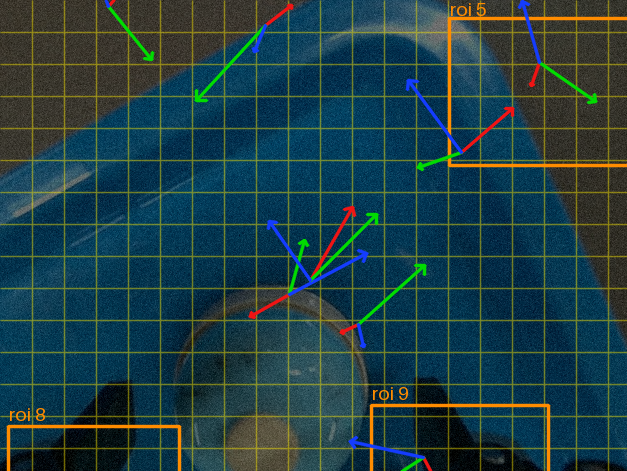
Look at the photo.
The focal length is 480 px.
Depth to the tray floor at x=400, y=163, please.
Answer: roughly 15.6 cm
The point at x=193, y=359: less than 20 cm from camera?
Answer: yes
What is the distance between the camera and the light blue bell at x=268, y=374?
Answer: roughly 13.6 cm
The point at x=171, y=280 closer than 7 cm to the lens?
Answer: no
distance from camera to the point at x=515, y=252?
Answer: roughly 13.8 cm
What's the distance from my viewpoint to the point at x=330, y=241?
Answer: roughly 16.2 cm
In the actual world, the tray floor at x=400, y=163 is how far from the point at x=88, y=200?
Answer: roughly 9.7 cm
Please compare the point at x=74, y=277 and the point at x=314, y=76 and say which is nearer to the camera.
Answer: the point at x=314, y=76
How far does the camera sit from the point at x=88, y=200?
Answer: roughly 13.7 cm
